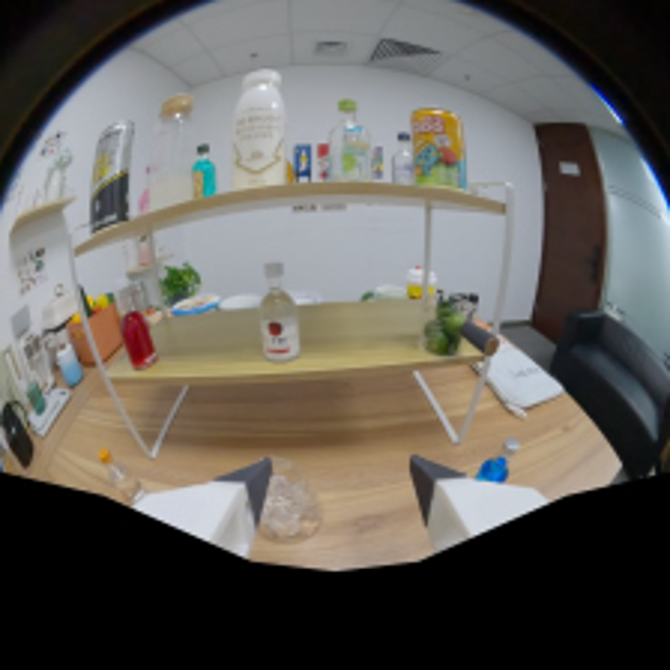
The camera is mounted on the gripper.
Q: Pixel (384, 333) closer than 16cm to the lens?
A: no
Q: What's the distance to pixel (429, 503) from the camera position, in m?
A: 0.094m
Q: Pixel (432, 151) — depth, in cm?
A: 18.1cm
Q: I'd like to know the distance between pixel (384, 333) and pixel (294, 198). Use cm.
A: 19.2cm
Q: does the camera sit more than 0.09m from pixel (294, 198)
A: yes
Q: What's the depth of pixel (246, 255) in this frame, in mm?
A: 1919mm
